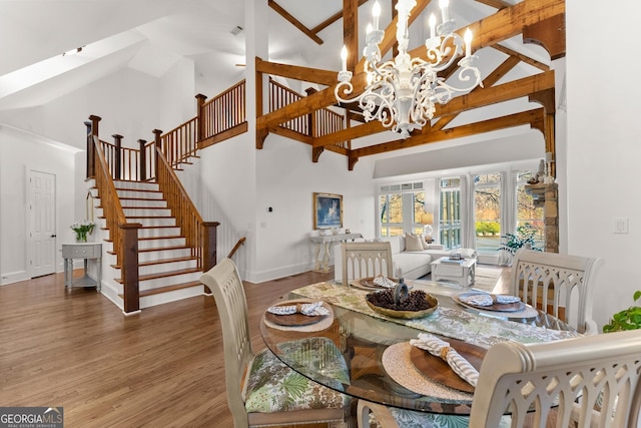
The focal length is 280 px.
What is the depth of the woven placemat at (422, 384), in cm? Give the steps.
Endpoints: (395, 343), (463, 401)
Actual span ~ 28.3 cm
Span in the image = sqrt((463 - 395)**2 + (401 - 343)**2) = 89 px
Depth = focal length * actual span / span in the image = 280 * 28.3 / 89 = 89.0 cm
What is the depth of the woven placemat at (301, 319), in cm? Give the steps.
Endpoints: (264, 313), (334, 317)
Actual span ~ 32.5 cm
Span in the image = sqrt((334 - 264)**2 + (317 - 313)**2) = 70 px
Depth = focal length * actual span / span in the image = 280 * 32.5 / 70 = 130.0 cm
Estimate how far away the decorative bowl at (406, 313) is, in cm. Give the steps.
Endpoints: (368, 306), (438, 304)
Actual span ~ 33.1 cm
Span in the image = sqrt((438 - 368)**2 + (306 - 304)**2) = 70 px
Depth = focal length * actual span / span in the image = 280 * 33.1 / 70 = 132.4 cm
